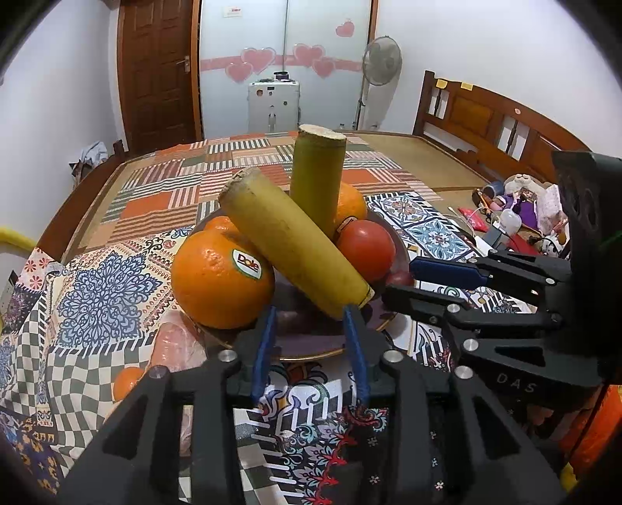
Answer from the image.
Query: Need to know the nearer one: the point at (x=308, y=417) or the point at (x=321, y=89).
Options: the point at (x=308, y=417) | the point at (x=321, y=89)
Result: the point at (x=308, y=417)
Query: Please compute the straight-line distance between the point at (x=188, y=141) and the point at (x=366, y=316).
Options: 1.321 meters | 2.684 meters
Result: 2.684 meters
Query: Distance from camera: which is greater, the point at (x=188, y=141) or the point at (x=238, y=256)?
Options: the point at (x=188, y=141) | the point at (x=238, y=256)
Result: the point at (x=188, y=141)
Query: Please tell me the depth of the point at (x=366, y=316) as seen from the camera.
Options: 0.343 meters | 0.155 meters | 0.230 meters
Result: 0.155 meters
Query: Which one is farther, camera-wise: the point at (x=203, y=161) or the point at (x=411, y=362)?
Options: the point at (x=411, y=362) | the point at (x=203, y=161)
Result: the point at (x=203, y=161)
